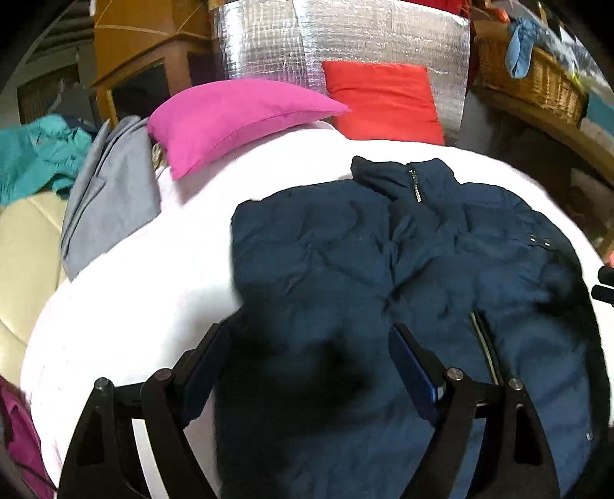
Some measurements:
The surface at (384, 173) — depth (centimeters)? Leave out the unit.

31.8

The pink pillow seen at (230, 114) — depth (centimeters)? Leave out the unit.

34.8

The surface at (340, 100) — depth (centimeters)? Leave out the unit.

63.7

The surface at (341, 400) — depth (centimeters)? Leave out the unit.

14.5

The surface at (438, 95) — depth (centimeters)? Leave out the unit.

65.8

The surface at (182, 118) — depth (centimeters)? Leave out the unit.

33.7

